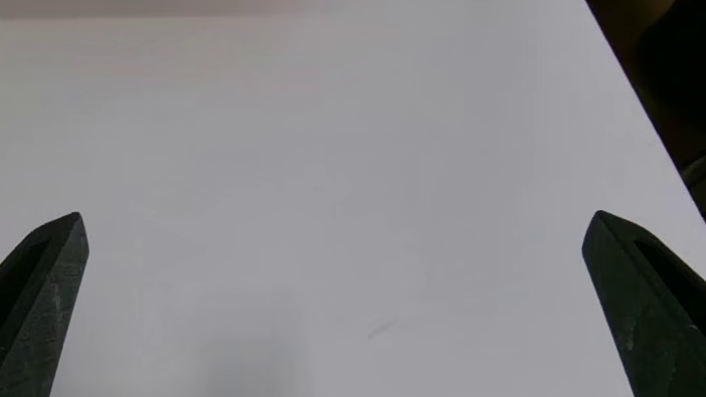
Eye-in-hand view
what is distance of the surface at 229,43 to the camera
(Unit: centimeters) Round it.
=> 37 cm
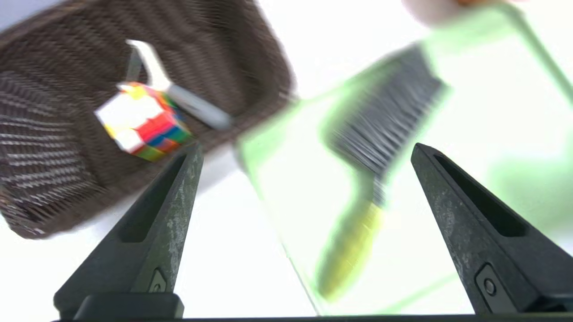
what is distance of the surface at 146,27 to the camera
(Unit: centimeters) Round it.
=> 33 cm
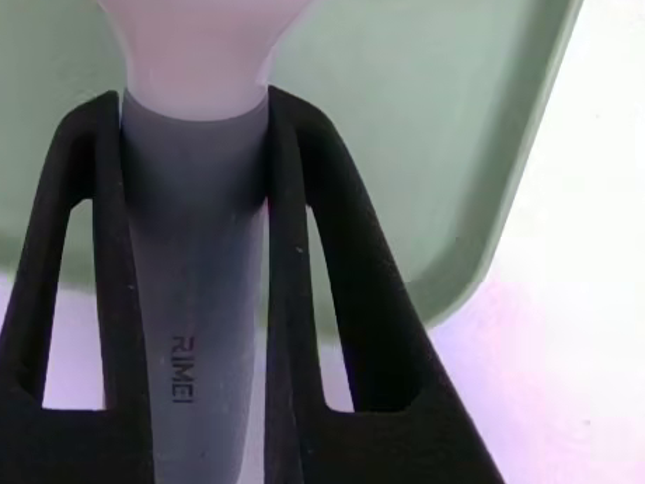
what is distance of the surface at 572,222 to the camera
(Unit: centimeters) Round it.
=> 26 cm
